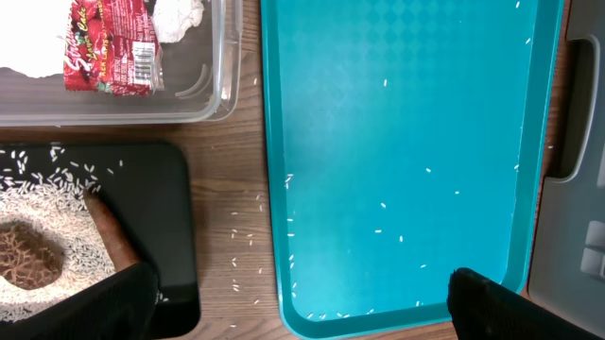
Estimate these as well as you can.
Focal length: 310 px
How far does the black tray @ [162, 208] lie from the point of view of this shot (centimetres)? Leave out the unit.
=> 29.9
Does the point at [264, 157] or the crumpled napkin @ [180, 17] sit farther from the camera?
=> point at [264, 157]
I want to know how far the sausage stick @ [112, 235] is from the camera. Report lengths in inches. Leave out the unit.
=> 11.1
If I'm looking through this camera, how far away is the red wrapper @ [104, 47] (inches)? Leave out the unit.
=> 9.3
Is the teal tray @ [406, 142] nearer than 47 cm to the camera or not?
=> yes
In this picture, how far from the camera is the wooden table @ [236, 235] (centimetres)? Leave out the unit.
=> 31.9
